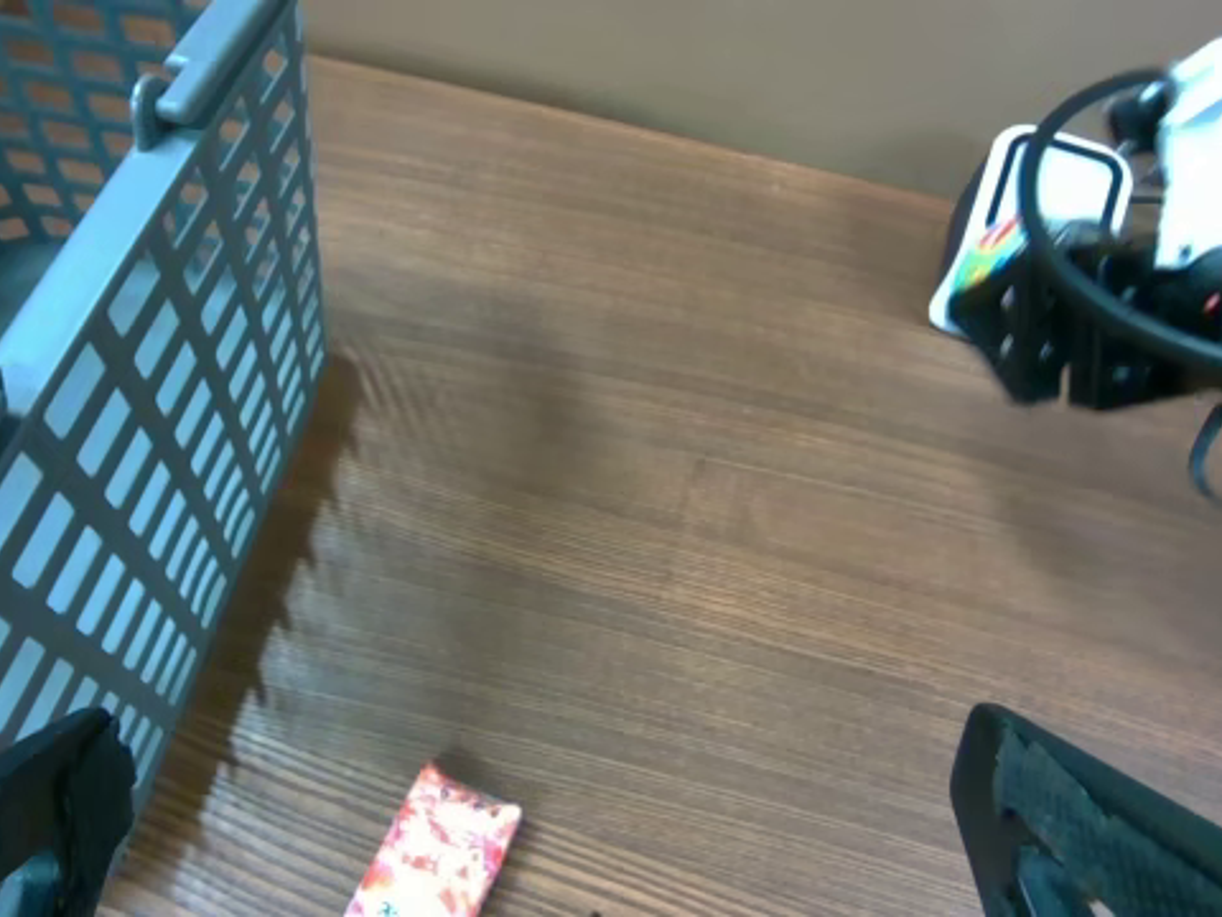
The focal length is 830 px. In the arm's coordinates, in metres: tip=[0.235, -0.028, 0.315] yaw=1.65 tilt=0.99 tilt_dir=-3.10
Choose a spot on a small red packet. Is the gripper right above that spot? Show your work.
Small red packet: at (431, 874)
Going straight down, the gripper lands at: (493, 895)
Error right in the image ≈ -0.028 m
Error up in the image ≈ 0.006 m
Image right, in the arm's axes = (cos(yaw), sin(yaw)) = (cos(1.65), sin(1.65)) = (-0.079, 0.997)
Image up, in the arm's axes = (-sin(yaw), cos(yaw)) = (-0.997, -0.079)
Move = error right × image right + error up × image up = -0.028 × (-0.079, 0.997) + 0.006 × (-0.997, -0.079) = (-0.004, -0.028) m
New position = tip + move = (0.235, -0.028) + (-0.004, -0.028) = (0.231, -0.056) m
Distance to move = √((-0.004)² + (-0.028)²) = 0.028 m
Lined up (within 0.02 m)? 0.028 ≥ 0.02, so no
